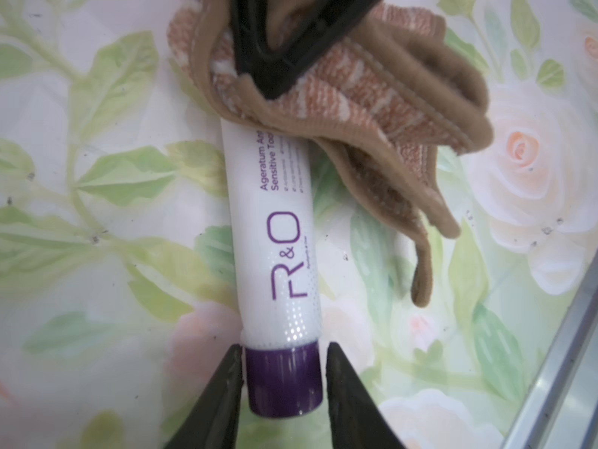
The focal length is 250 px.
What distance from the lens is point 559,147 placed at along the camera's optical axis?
180 mm

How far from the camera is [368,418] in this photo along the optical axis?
6.5 cm

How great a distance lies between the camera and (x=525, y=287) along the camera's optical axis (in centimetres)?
14.7

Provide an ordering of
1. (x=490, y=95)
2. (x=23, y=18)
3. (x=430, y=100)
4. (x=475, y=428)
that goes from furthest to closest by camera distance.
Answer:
(x=490, y=95) > (x=475, y=428) > (x=23, y=18) > (x=430, y=100)

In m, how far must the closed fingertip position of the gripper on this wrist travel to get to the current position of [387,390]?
0.049

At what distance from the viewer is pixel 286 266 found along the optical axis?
9.2 centimetres

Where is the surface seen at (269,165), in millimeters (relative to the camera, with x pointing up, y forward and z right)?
(21, 96, -11)

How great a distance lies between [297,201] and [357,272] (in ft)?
0.148

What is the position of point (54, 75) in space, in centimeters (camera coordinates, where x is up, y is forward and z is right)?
(5.7, 9.7, -10.0)

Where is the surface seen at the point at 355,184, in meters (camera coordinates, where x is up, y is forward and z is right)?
(0.015, 0.099, 0.022)

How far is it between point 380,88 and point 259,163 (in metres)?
0.047

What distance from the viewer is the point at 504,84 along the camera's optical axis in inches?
6.93

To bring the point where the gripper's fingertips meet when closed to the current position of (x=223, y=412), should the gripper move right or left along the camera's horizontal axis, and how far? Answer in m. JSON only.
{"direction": "left", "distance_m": 0.017}

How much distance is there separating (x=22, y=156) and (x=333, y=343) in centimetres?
13.5

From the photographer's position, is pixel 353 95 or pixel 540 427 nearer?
pixel 353 95

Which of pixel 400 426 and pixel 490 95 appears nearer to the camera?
pixel 400 426

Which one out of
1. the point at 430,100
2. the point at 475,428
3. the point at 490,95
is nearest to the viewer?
the point at 430,100

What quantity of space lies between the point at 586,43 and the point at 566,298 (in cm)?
20.6

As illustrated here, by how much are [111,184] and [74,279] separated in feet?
0.115

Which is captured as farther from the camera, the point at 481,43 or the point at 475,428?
the point at 481,43

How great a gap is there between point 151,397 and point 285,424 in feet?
0.162

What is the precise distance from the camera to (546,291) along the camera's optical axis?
0.151 metres

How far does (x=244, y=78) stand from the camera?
7.6 cm

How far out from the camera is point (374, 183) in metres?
0.101

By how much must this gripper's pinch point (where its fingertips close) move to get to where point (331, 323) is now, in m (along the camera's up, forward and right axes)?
(0.008, 0.014, 0.017)

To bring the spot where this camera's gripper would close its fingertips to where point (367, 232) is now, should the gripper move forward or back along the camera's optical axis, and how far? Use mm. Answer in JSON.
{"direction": "forward", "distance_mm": 28}

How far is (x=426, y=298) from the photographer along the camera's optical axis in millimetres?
118
